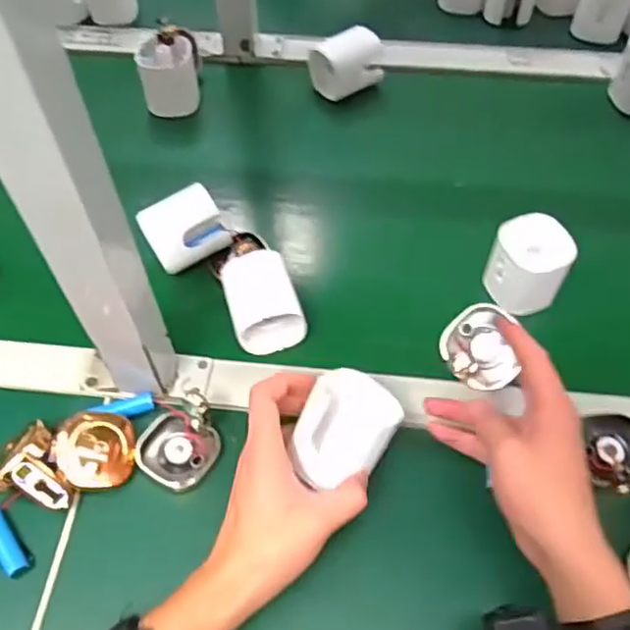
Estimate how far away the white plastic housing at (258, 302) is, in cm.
52.9
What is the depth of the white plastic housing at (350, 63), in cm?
68.7
